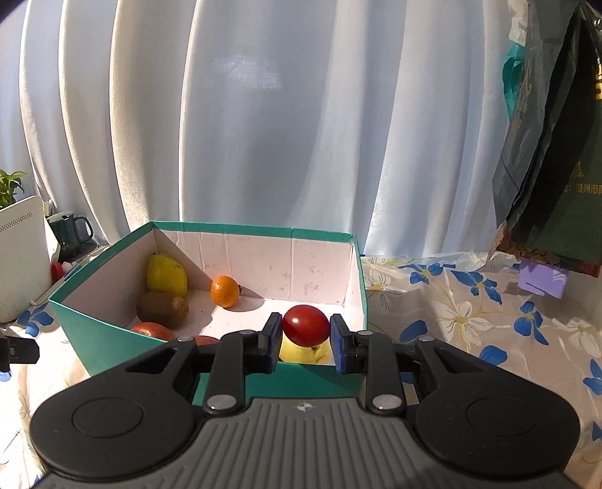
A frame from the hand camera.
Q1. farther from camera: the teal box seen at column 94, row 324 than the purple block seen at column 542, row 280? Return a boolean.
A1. False

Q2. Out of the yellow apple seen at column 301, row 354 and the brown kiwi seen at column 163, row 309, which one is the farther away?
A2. Between the yellow apple seen at column 301, row 354 and the brown kiwi seen at column 163, row 309, the one lying at greater depth is the brown kiwi.

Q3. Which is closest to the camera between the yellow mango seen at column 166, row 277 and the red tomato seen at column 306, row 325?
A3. Of the yellow mango seen at column 166, row 277 and the red tomato seen at column 306, row 325, nearest the camera position is the red tomato.

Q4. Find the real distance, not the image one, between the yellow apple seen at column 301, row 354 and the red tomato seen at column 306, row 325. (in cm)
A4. A straight line from the yellow apple seen at column 301, row 354 to the red tomato seen at column 306, row 325 would be 12.6 centimetres long.

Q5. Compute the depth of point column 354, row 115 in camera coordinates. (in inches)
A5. From the lens, point column 354, row 115 is about 15.8 inches away.

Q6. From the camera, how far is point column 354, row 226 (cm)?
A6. The range from the camera to point column 354, row 226 is 50.3 centimetres.

